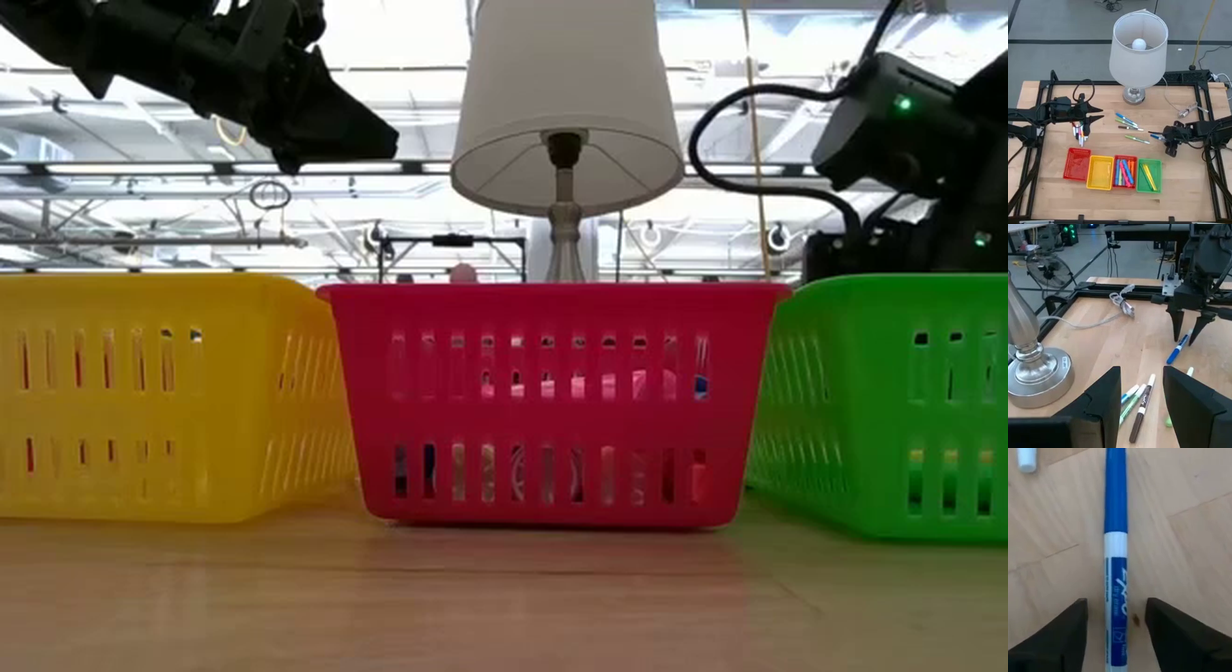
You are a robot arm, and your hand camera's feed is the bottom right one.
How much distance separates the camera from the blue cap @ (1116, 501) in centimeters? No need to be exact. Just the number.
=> 9
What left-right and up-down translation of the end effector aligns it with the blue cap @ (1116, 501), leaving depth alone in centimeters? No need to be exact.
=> 0 left; 5 up
